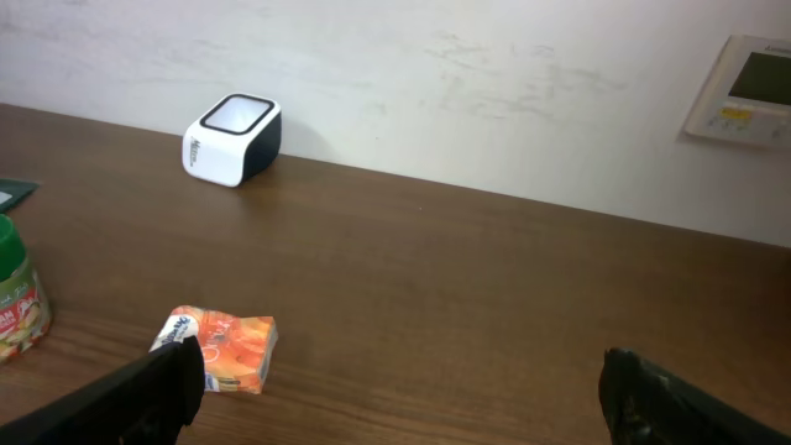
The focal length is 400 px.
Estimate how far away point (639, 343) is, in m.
0.370
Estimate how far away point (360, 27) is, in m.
0.540
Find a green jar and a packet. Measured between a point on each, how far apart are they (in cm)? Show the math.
Green jar: at (26, 317), depth: about 26.7 cm
Packet: at (237, 339), depth: about 27.6 cm
Difference in the image plane: about 14.1 cm
Depth difference = 27.6 - 26.7 = 0.9 cm
Total distance = sqrt(difference in the image plane^2 + depth difference^2) = sqrt(14.1^2 + 0.9^2) = 14.1 cm
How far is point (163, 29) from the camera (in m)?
0.572
